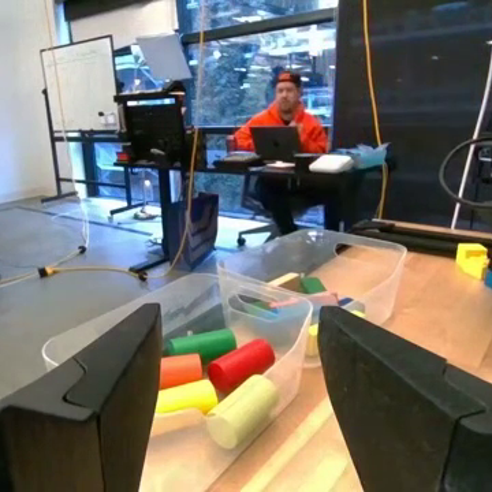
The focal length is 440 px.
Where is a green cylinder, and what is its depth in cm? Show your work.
Location: (211, 343)
Edge pixels: (171, 355), (236, 342)
Size in the image = √((236 - 171)² + (355 - 342)²) = 66 px
Physical size ≈ 6.1 cm
Depth = focal length × physical size / size in the image = 440 × 6.1 / 66 = 40.7 cm
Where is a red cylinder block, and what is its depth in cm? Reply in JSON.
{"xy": [248, 361], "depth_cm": 38.7}
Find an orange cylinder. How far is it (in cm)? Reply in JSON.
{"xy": [181, 366], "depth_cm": 37.8}
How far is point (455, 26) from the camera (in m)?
2.509
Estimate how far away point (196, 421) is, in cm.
32.5
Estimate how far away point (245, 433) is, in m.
0.324
